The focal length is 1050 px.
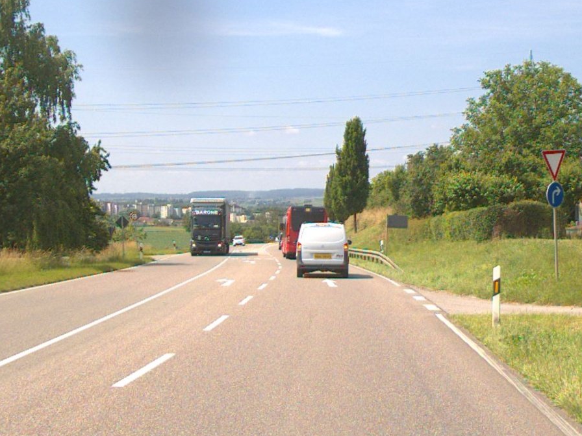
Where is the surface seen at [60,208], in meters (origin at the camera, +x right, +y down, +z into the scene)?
(-10.86, -0.42, 50.23)

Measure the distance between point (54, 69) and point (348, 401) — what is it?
46.5 m

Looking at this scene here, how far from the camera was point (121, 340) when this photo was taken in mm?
15339

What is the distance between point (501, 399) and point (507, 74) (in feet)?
223

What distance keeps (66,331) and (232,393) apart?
7.62m

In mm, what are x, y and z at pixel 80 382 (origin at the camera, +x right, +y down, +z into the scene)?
(-2176, 1633, 11031)

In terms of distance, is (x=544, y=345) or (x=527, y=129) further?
(x=527, y=129)

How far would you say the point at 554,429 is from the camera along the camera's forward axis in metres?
8.38

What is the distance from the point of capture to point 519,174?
227 feet

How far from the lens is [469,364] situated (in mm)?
12663

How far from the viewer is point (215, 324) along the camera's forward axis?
712 inches

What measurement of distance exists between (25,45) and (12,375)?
45.3 m

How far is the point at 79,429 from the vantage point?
8.27m

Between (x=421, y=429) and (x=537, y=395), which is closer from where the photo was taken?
(x=421, y=429)

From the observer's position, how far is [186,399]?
986 centimetres

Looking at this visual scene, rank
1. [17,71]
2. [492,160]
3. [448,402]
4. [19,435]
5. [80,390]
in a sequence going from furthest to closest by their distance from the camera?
[492,160], [17,71], [80,390], [448,402], [19,435]

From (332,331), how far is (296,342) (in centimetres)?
184

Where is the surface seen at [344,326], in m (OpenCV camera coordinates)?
(0.91, 1.77, 17.80)

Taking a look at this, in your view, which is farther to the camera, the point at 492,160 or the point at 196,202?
the point at 196,202

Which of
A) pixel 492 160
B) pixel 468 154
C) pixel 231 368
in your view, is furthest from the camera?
pixel 468 154

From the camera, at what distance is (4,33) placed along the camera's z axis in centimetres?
5214

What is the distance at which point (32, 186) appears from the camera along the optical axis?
4397 centimetres

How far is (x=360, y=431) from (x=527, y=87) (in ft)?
226
